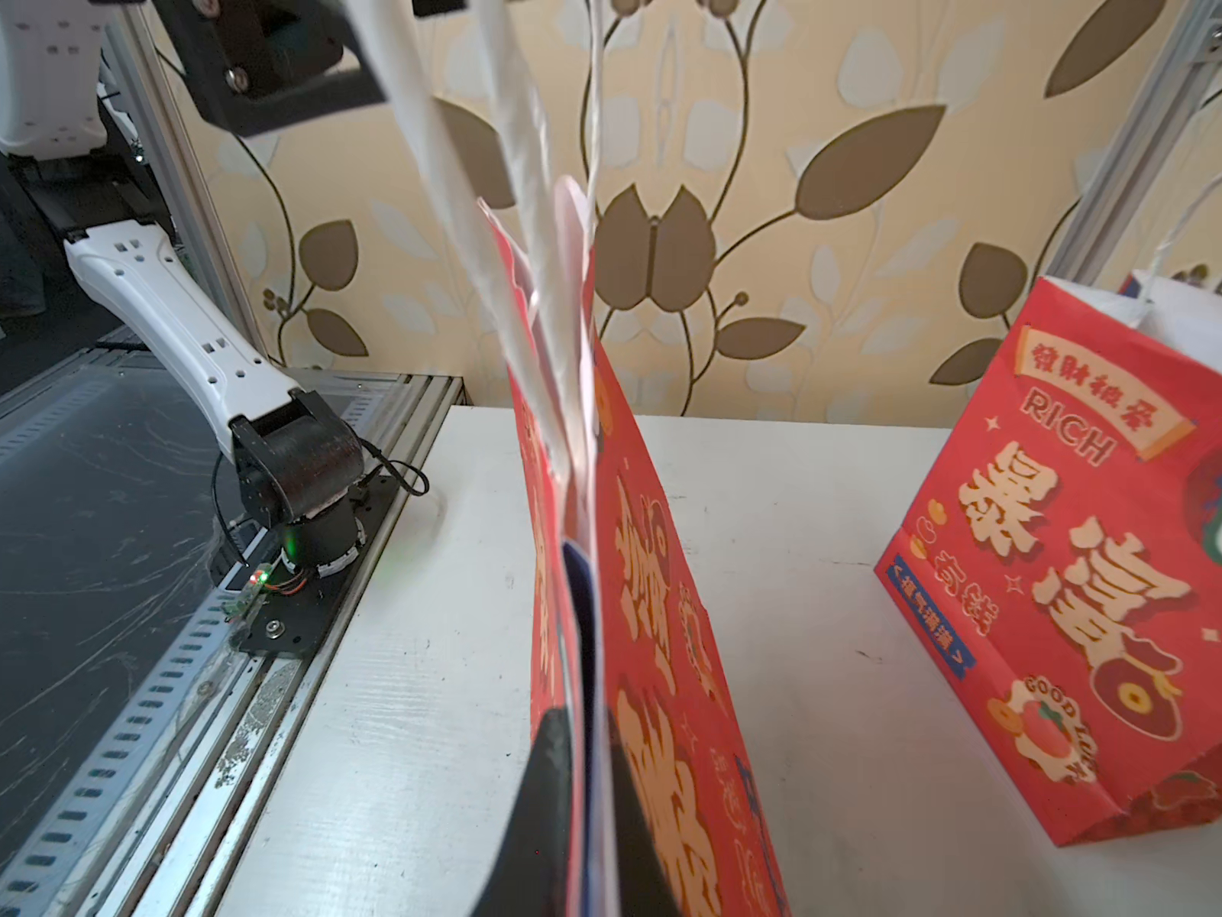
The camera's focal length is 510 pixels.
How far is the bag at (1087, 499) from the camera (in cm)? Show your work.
Real size: about 30.5 cm
Endpoints: (1087, 288), (1087, 840)
Apparent size = 840 - 288 = 552 px
Distance = focal length * real size / apparent size = 510 * 30.5 / 552 = 28.2 cm
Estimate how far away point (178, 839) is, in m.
0.316
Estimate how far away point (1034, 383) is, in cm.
32.2
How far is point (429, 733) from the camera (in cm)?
36.5
